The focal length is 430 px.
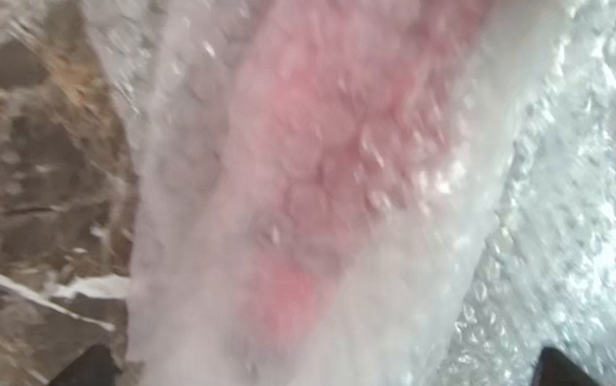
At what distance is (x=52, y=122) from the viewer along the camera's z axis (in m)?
0.143

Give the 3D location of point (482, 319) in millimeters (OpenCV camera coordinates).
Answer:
(81, 53, 208)

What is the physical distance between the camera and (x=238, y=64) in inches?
5.58

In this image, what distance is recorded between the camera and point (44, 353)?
0.185 m

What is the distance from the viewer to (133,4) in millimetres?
129

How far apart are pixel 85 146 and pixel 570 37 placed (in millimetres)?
177

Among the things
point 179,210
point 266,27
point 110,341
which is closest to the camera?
point 266,27

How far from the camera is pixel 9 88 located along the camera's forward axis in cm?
13.7

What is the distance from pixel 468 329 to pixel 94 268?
6.41 inches

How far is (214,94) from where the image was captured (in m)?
0.145

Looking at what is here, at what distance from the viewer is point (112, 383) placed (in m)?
0.101

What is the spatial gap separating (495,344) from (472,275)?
4.6 centimetres

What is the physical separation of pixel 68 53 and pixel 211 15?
0.046m

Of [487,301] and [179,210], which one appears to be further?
[487,301]

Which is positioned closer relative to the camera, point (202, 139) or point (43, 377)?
point (202, 139)

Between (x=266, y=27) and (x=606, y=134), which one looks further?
(x=606, y=134)

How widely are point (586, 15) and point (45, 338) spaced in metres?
0.235

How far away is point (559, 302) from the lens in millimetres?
210

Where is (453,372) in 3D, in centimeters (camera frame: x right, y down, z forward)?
(7.1, 7.9, 22.1)

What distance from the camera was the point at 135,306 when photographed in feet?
0.590

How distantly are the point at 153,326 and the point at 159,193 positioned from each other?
56mm

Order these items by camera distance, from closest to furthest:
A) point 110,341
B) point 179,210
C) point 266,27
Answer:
1. point 266,27
2. point 179,210
3. point 110,341

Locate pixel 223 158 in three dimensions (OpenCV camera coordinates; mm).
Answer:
(-30, -12, 156)
